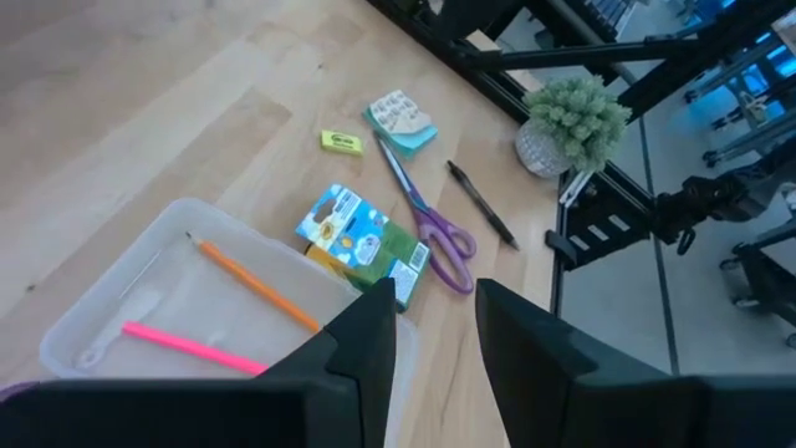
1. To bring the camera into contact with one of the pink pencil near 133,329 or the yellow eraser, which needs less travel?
the pink pencil
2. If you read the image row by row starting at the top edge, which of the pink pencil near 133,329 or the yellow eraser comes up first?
the yellow eraser
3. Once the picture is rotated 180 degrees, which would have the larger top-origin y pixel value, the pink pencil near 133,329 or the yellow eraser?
the yellow eraser
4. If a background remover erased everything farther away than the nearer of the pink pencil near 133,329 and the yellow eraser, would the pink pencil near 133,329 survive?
yes
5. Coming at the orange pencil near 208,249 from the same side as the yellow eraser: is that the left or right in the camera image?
right
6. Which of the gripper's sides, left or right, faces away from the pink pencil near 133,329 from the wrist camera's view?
right
